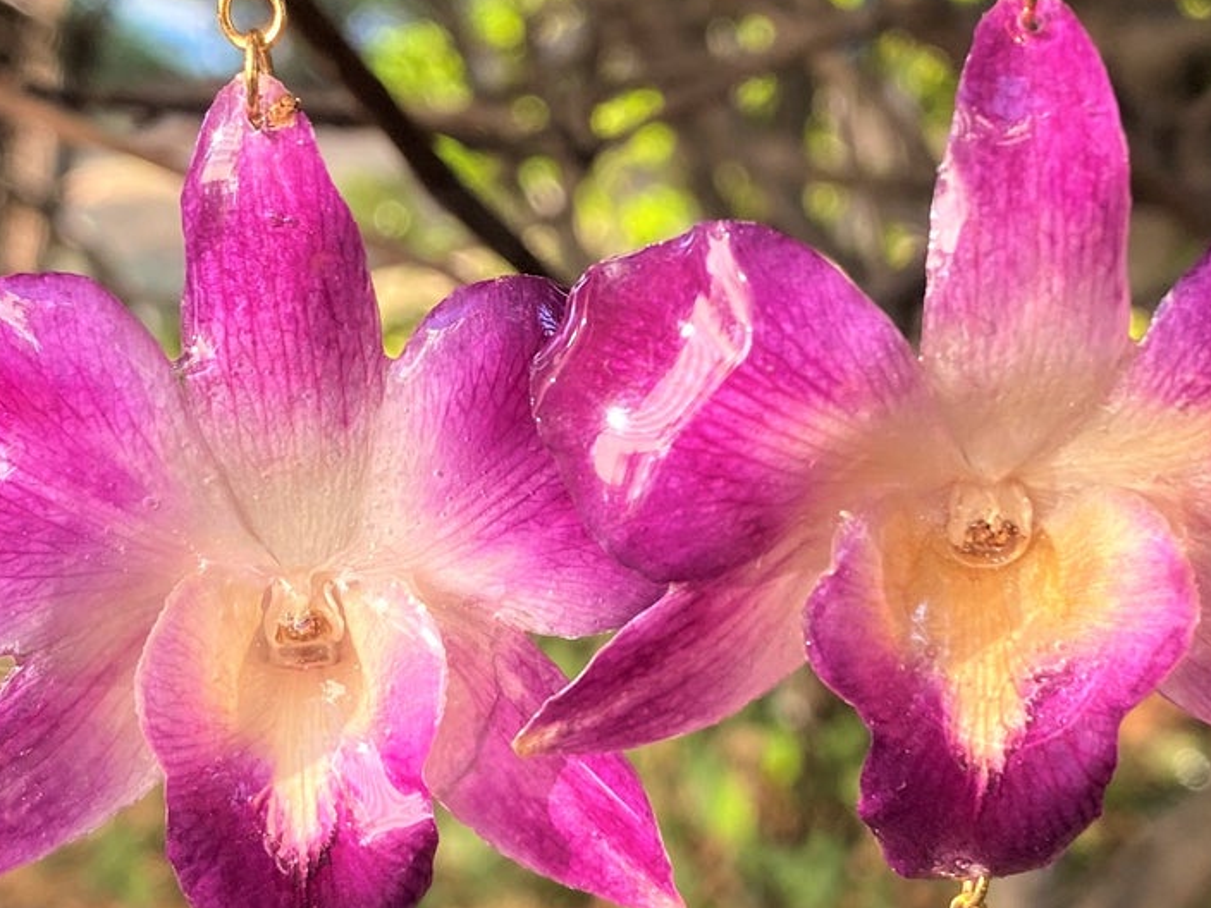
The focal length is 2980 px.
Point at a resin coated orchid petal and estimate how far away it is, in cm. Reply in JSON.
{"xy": [276, 331], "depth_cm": 20.0}
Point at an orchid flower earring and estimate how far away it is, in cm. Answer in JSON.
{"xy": [995, 475], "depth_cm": 20.0}
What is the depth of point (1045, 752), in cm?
19.5
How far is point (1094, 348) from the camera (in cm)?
19.4
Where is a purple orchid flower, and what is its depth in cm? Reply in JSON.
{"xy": [245, 576], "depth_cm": 20.7}
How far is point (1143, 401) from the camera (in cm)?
19.4
